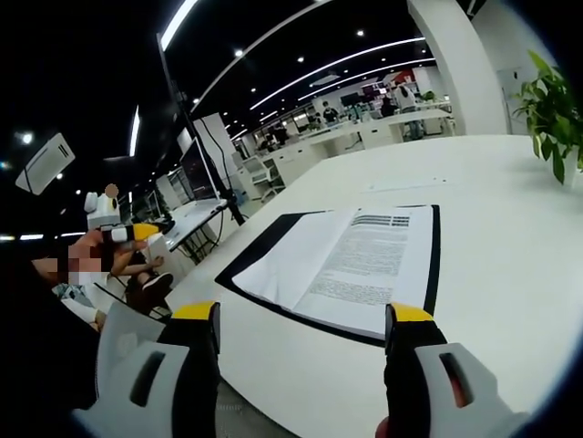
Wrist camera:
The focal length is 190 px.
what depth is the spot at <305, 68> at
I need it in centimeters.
395 cm
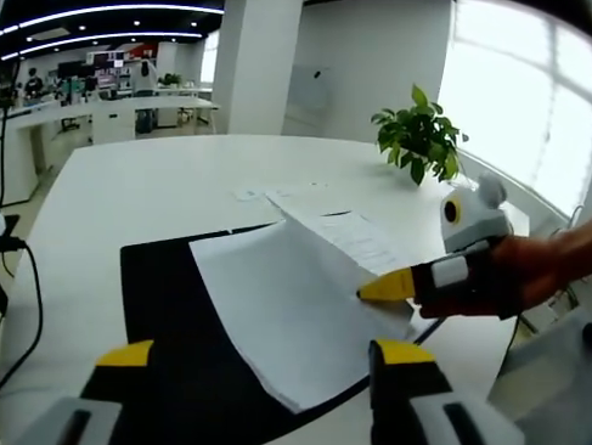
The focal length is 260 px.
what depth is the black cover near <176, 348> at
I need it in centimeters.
22 cm
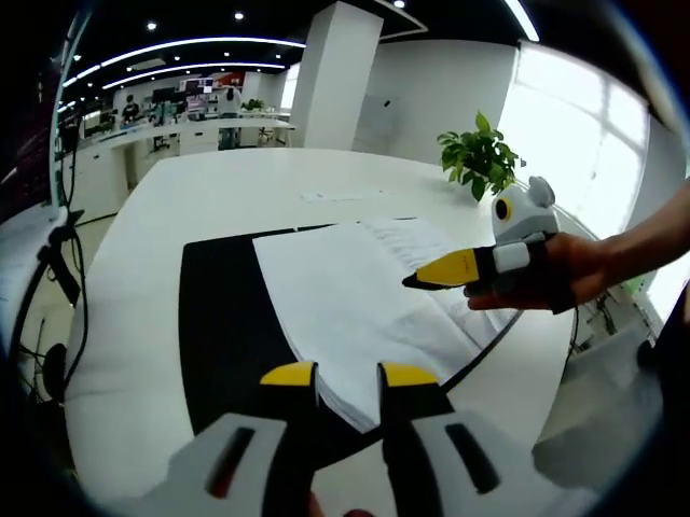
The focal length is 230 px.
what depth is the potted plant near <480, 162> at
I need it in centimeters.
73 cm
